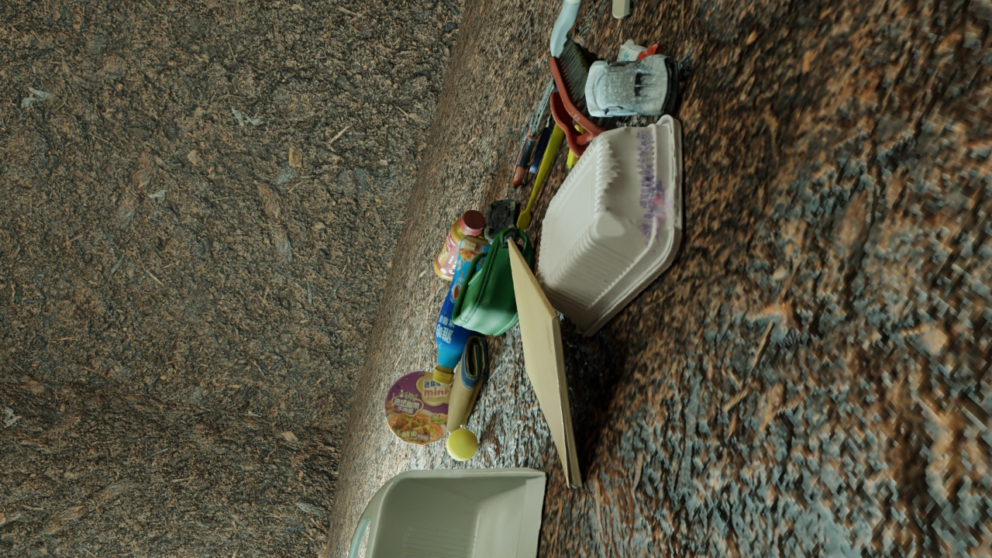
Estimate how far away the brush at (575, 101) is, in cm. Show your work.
Edge pixels: (567, 39), (603, 132)
True size parallel to the image plane ≈ 9.9 cm
Size in the image = √((603 − 567)² + (132 − 39)²) = 100 px
Focal length ≈ 710 px
Distance from the camera = focal length × true size ÷ size in the image = 710 × 9.9 ÷ 100 = 70.3 cm
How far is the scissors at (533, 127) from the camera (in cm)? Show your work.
Edge pixels: (552, 79), (516, 188)
True size parallel to the image plane ≈ 15.1 cm
Size in the image = √((552 − 516)² + (188 − 79)²) = 115 px
Distance from the camera = focal length × true size ÷ size in the image = 710 × 15.1 ÷ 115 = 93.2 cm
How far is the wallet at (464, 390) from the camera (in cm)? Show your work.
Edge pixels: (485, 338), (448, 431)
True size parallel to the image plane ≈ 14.0 cm
Size in the image = √((485 − 448)² + (431 − 338)²) = 100 px
Distance from the camera = focal length × true size ÷ size in the image = 710 × 14.0 ÷ 100 = 99.4 cm
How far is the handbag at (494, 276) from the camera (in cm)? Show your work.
Edge pixels: (513, 226), (479, 333)
True size parallel to the image plane ≈ 14.1 cm
Size in the image = √((513 − 479)² + (333 − 226)²) = 112 px
Distance from the camera = focal length × true size ÷ size in the image = 710 × 14.1 ÷ 112 = 89.4 cm
